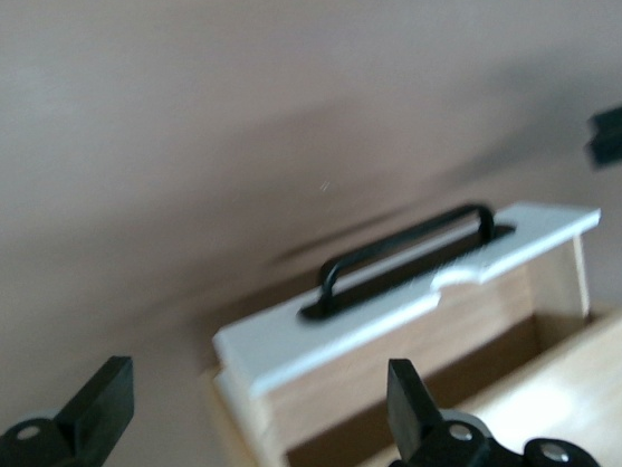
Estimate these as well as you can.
Is the wide black handle less than 0.088 m from the gripper's fingertips?
a: No
b: Yes
a
